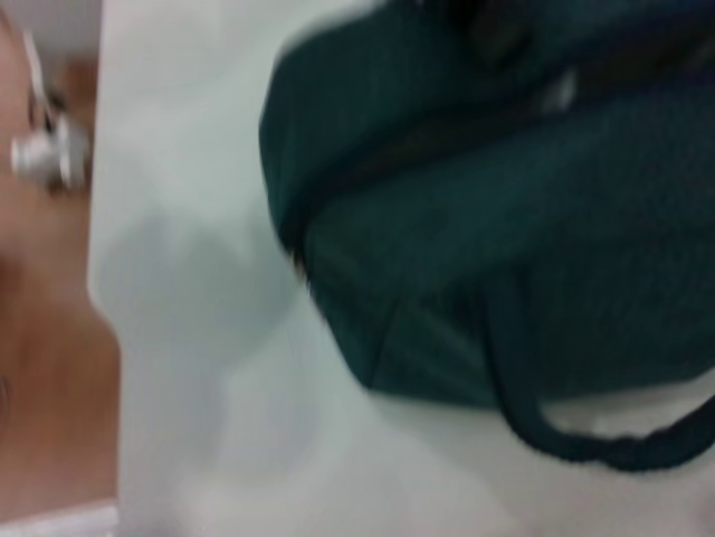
the surface at (374,24) z-depth: 0.272 m
depth of the surface at (200,93): 0.523 m
the surface at (679,255) depth (from camera): 0.227 m
nearest pick (the surface at (610,383), the surface at (45,148)): the surface at (610,383)
distance the surface at (610,383) to the surface at (21,281): 1.564 m
